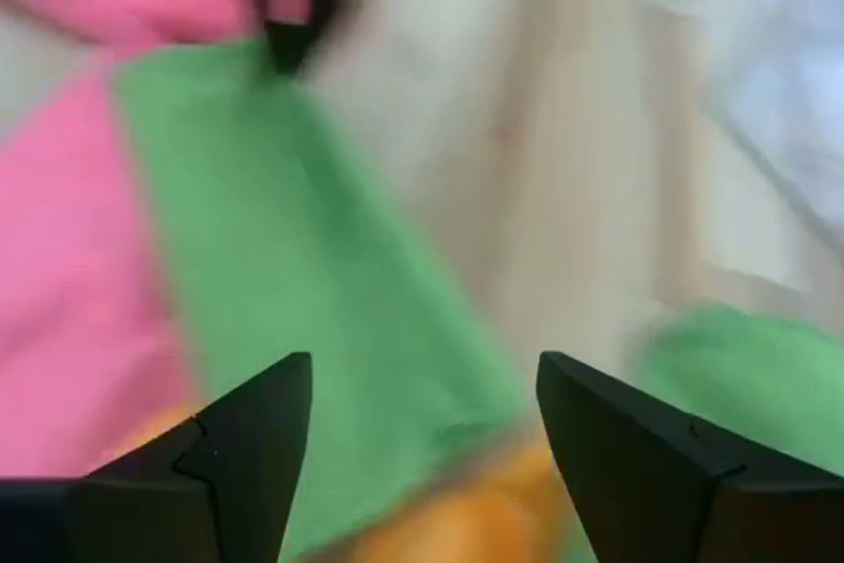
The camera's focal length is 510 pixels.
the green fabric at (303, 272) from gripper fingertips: 0.097 m
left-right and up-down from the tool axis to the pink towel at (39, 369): left 0.135 m, then down 0.037 m
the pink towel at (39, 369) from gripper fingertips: 0.154 m
